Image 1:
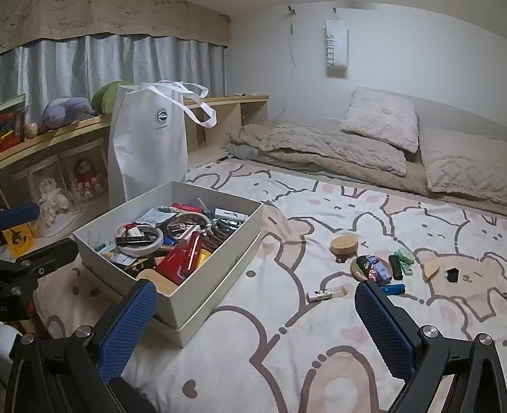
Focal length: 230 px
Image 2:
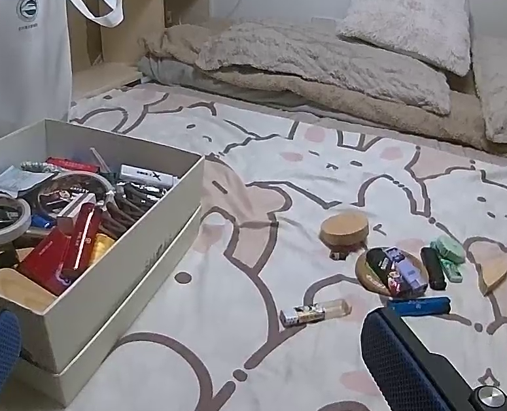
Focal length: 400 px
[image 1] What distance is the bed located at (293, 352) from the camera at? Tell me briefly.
It's 290 millimeters away.
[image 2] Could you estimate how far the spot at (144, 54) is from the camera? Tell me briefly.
It's roughly 1163 millimeters from the lens.
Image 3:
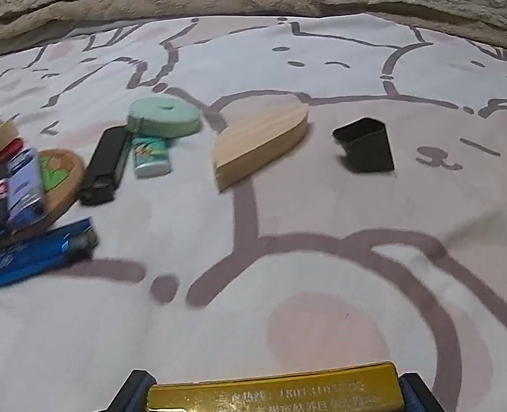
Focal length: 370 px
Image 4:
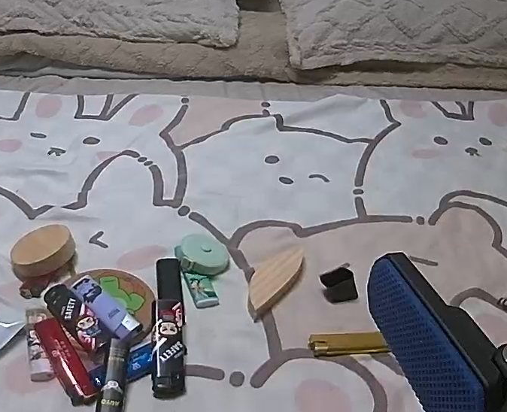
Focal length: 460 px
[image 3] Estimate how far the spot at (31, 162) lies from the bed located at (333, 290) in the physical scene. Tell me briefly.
That's roughly 188 millimeters.
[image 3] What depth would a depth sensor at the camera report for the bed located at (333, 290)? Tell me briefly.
Roughly 134 millimeters from the viewpoint.
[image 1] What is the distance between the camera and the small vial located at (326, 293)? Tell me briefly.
Estimated at 387 millimeters.
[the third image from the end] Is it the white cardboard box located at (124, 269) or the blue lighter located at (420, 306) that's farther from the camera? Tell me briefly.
The blue lighter is deeper.
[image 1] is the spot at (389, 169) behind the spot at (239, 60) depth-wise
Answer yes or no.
No
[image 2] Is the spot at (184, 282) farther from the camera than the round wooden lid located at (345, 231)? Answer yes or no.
No
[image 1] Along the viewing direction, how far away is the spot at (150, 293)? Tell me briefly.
Somewhere near 101 millimeters.
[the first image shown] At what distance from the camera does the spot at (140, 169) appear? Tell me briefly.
It's 531 millimeters away.
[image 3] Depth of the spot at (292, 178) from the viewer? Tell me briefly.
I'd estimate 197 millimeters.
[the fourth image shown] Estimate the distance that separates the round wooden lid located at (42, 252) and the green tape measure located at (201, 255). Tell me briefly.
~151 millimeters
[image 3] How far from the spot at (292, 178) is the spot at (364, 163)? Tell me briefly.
Close to 43 millimeters.
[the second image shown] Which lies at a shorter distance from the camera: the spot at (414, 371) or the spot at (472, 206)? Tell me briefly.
That's the spot at (414, 371).
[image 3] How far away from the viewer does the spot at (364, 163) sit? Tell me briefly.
I'd estimate 202 millimeters.
